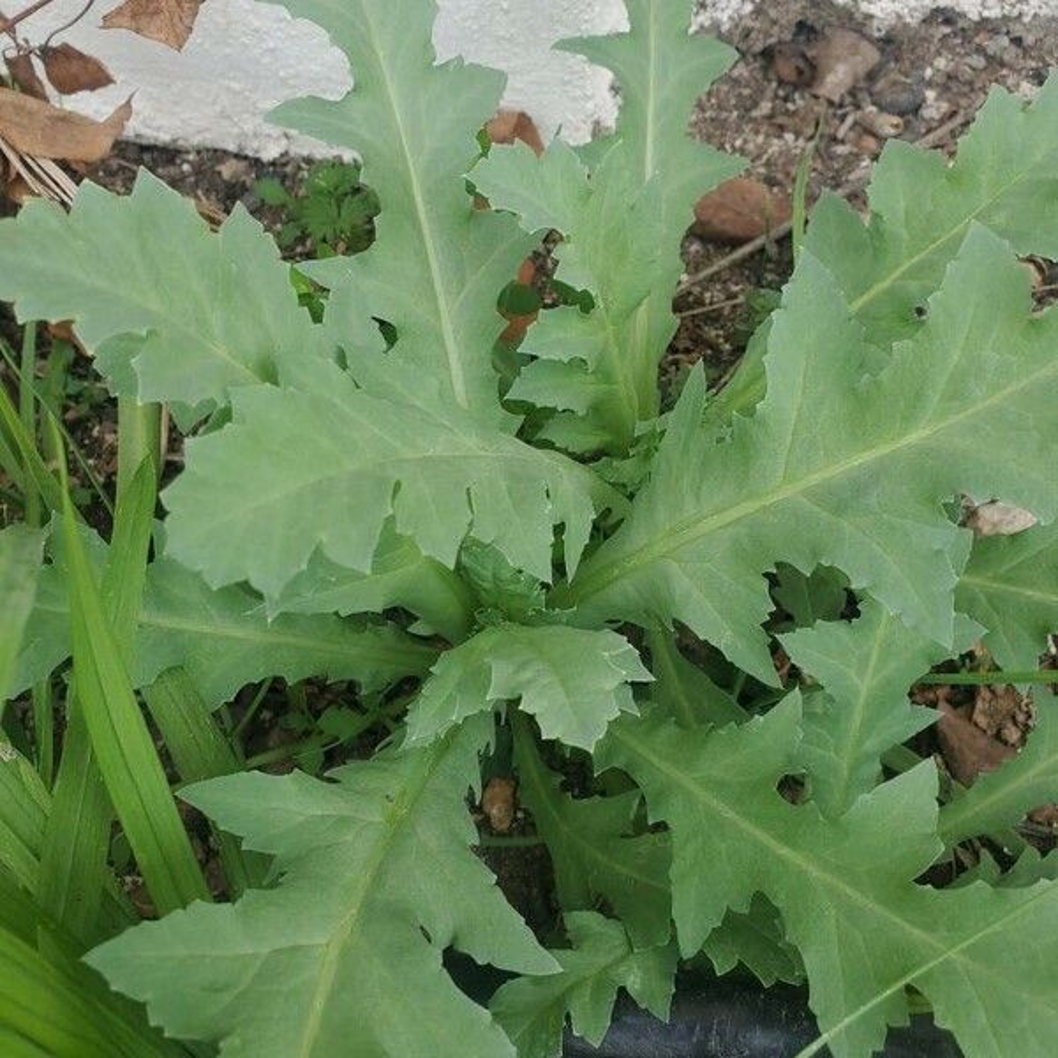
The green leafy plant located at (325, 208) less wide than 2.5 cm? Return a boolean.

false

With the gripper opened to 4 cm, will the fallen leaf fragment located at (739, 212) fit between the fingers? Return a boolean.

true

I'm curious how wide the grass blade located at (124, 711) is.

1.7 cm

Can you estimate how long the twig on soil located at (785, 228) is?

14.4 cm

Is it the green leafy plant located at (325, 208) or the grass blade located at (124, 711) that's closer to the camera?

the grass blade

